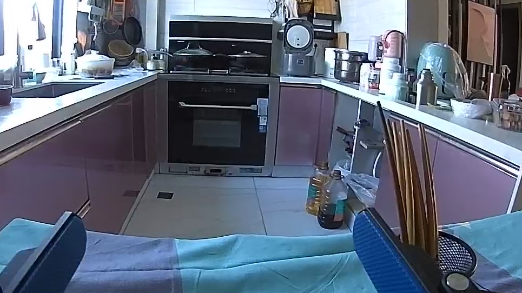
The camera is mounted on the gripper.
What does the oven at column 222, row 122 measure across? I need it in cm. 80.0 cm
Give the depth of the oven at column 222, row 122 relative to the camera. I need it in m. 2.430 m
